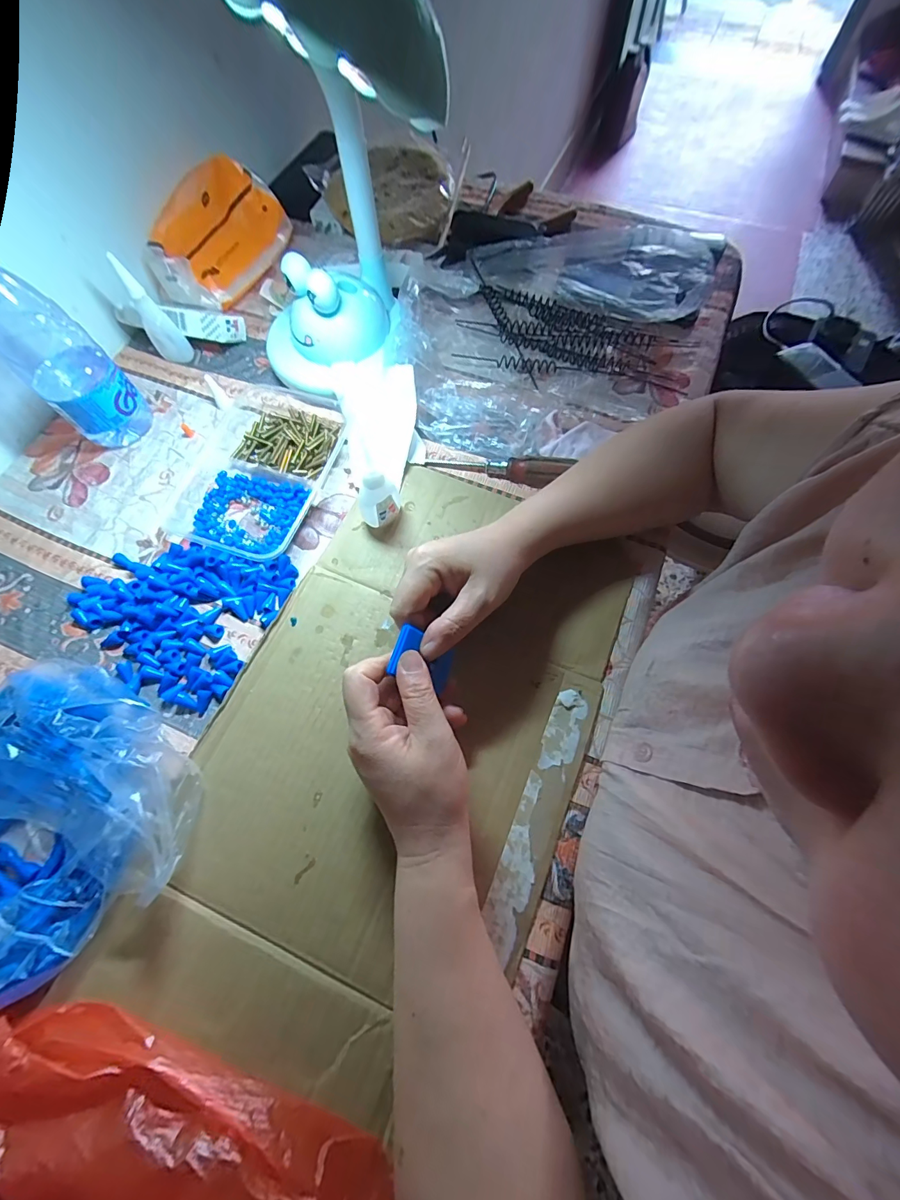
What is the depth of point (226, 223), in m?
0.46
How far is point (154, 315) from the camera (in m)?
0.41
